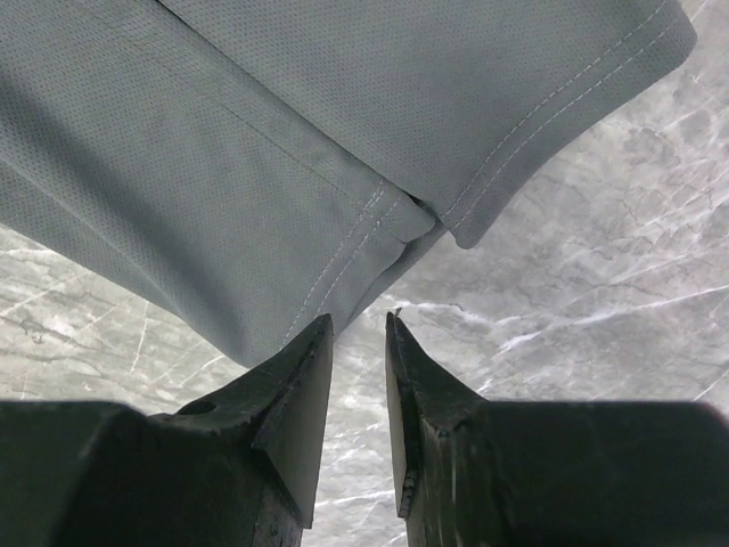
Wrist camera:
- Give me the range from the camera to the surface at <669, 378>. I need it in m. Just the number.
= 0.252
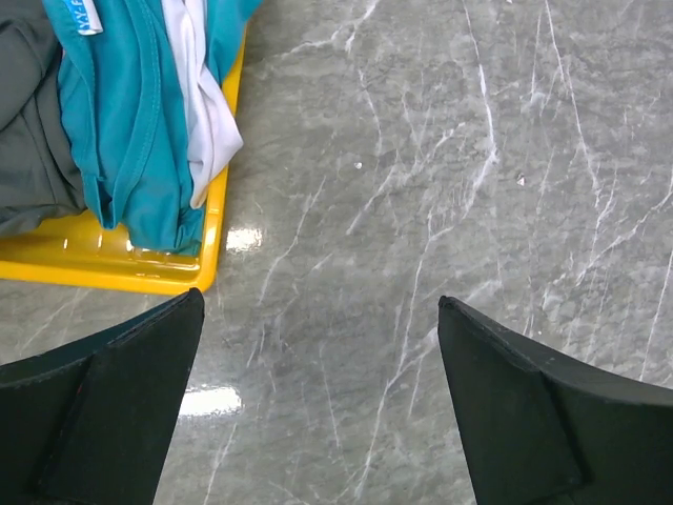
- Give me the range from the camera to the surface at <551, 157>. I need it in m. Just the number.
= 0.437
